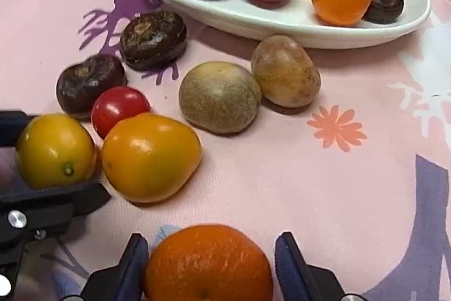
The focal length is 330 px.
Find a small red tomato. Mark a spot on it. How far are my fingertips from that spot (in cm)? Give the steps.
Where the fingertips would meet: pixel (215, 249), depth ≈ 12.9 cm
Small red tomato: pixel (120, 102), depth ≈ 15.4 cm
Ahead = object depth − fingertip depth = 15.4 − 12.9 = 2.5 cm
Right of the fingertips ≈ -4.6 cm
Down from the fingertips ≈ -6.4 cm
Straight-line distance = √(ahead² + right² + down²) = √(2.5² + (-4.6)² + (-6.4)²) = 8.3 cm
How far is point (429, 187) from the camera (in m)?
0.15
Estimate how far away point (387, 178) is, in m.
0.15
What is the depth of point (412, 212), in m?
0.14
